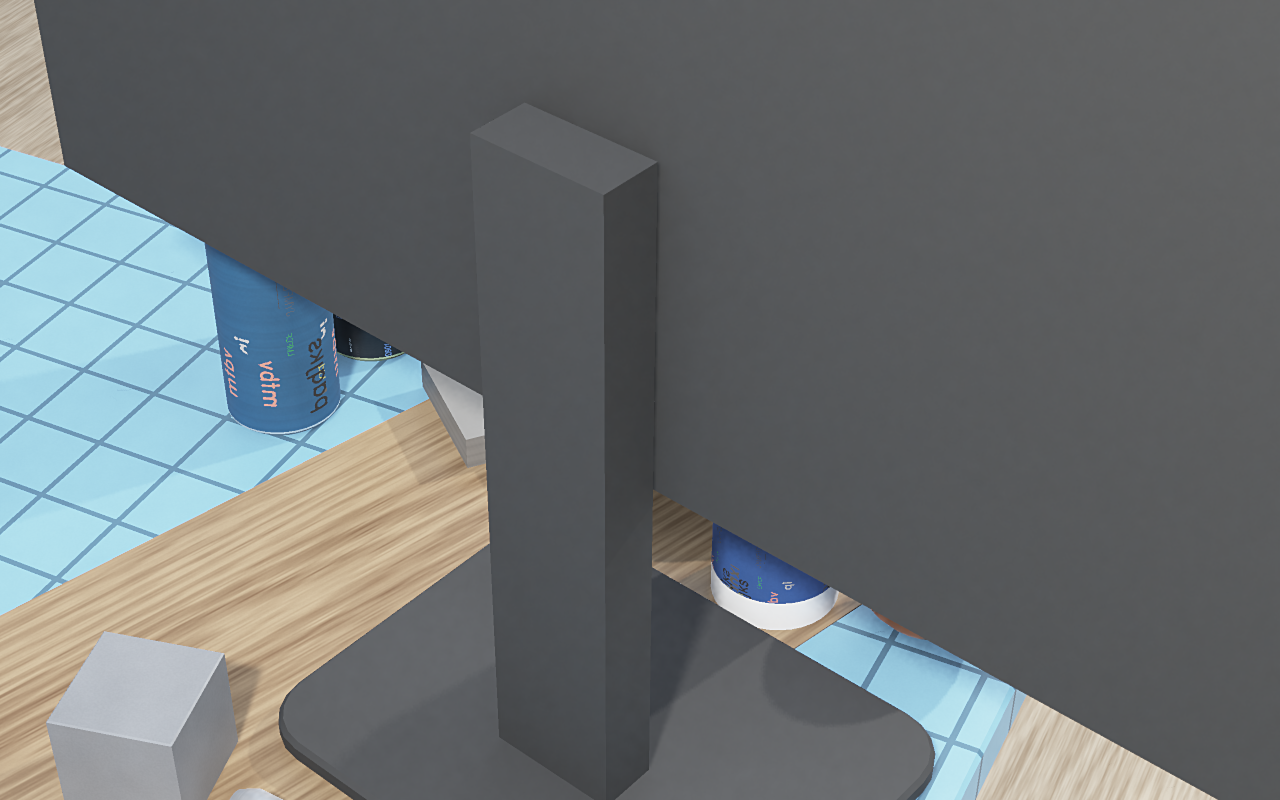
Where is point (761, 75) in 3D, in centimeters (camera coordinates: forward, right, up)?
(59.9, 3.4, 9.2)

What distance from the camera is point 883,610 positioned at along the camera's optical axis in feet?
2.213

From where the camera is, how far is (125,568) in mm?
911

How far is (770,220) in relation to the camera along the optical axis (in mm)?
625

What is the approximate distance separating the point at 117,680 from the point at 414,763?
11.6 centimetres

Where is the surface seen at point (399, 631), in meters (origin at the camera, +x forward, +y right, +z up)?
(0.867, -0.099, -0.095)

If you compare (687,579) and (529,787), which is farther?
(687,579)

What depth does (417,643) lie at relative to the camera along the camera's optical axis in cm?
86.1

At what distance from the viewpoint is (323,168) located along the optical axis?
76.4cm

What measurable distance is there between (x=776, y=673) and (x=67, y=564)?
311 millimetres

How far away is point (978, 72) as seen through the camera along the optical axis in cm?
54.8

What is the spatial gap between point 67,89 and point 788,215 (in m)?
0.372

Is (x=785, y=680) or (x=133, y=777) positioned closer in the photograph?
(x=133, y=777)

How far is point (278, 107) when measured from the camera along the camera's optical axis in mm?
765

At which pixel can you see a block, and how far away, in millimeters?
(143,722), 772 millimeters

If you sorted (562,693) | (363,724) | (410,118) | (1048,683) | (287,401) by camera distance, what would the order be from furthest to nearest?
(287,401) → (363,724) → (562,693) → (410,118) → (1048,683)

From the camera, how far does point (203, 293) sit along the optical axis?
107.6 cm

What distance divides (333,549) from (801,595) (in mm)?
207
